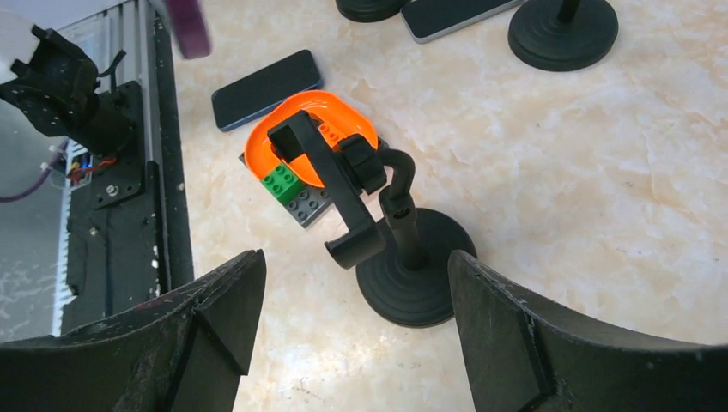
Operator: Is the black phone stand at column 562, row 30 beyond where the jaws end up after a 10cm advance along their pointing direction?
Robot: yes
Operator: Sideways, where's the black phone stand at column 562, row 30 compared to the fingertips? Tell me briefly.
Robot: For the black phone stand at column 562, row 30: 22.3cm to the right.
